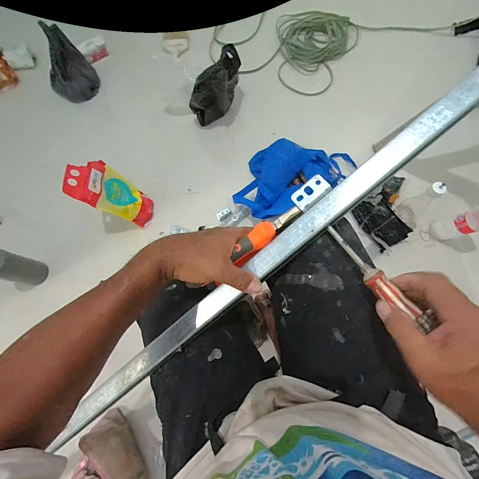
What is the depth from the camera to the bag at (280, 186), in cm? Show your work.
Opposite edges: (239, 204), (338, 153)
True span across the view ~ 35.4 cm
Span in pixels = sqrt((338 - 239)**2 + (204 - 153)**2) = 111 px
Focal length ~ 270 px
Distance = focal length * true span / span in pixels = 270 * 35.4 / 111 = 86.1 cm
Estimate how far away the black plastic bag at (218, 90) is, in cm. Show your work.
Opposite edges: (227, 43), (203, 127)
True span across the view ~ 28.5 cm
Span in pixels = sqrt((227 - 203)**2 + (127 - 43)**2) = 87 px
Distance = focal length * true span / span in pixels = 270 * 28.5 / 87 = 88.4 cm
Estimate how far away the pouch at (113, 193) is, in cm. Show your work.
Opposite edges: (65, 169), (153, 209)
True span across the view ~ 27.5 cm
Span in pixels = sqrt((153 - 65)**2 + (209 - 169)**2) = 97 px
Distance = focal length * true span / span in pixels = 270 * 27.5 / 97 = 76.5 cm
